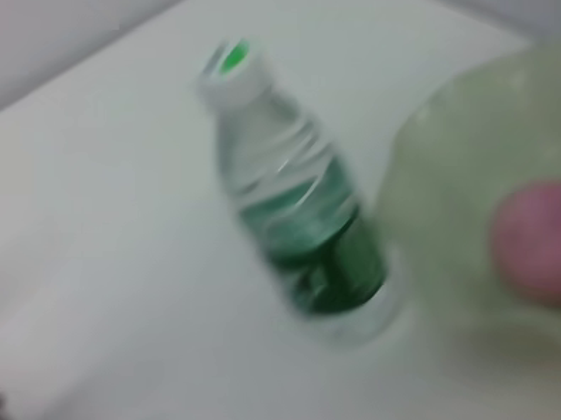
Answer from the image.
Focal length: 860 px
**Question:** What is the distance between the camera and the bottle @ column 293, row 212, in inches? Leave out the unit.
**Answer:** 15.4

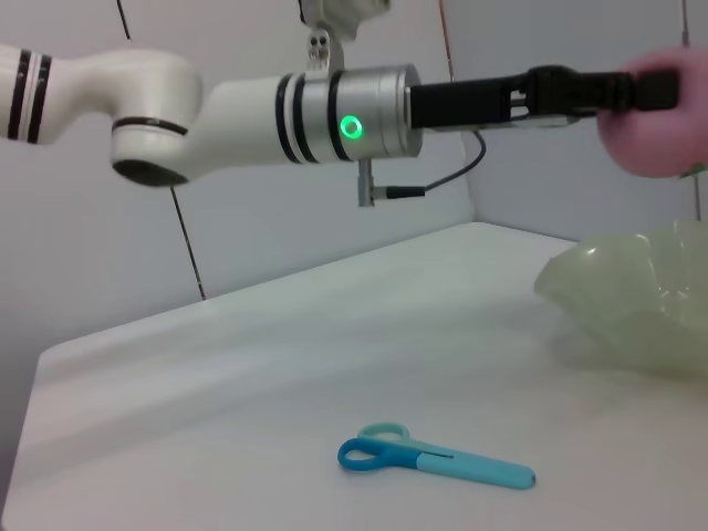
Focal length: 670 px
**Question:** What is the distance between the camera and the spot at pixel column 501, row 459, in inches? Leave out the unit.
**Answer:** 15.3

